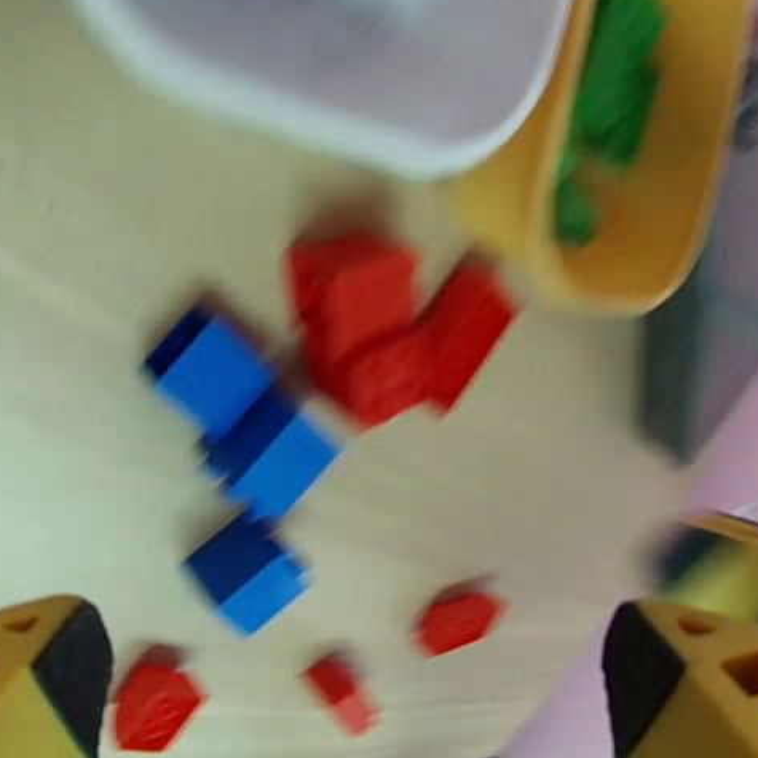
1. If the yellow tray @ (645, 246) were shoved to the right across the picture, would it head toward the edge or the middle?
[A] the edge
[B] the middle
A
2. If my eyes are on the larger red lego @ (157, 698) and I'm where the camera is, should I glance left or right to spot the glossy blue plastic brick @ (273, 455)?
[A] right
[B] left
A
3. For the larger red lego @ (157, 698) to switch to the other side of the gripper, must it move right or left in the camera's view?
[A] left
[B] right
B
4. For the shortest reach from an image edge to the yellow tray @ (645, 246), should the arm enter from the left or right edge?
[A] left
[B] right
B
